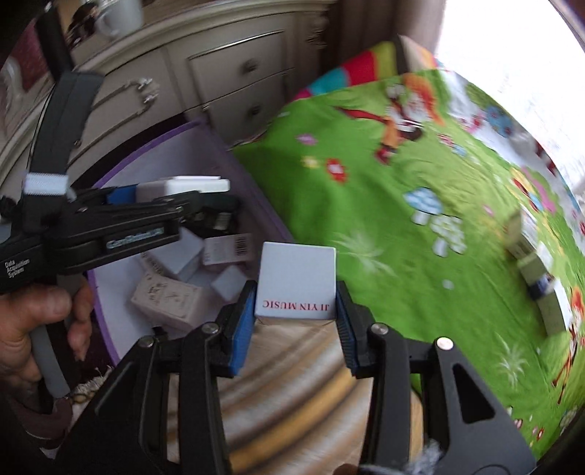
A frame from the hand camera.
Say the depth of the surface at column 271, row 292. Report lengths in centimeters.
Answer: About 10.4 centimetres.
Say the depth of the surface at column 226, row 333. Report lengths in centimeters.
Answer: About 7.3 centimetres.
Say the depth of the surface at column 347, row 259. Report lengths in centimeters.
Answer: About 20.6 centimetres.
